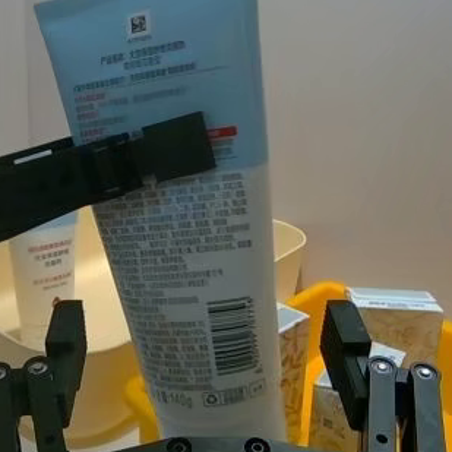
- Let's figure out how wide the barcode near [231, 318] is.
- Approx. 0.6 inches
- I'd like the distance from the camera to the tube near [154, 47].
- Approx. 6.8 inches
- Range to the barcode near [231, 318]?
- Approx. 7.4 inches
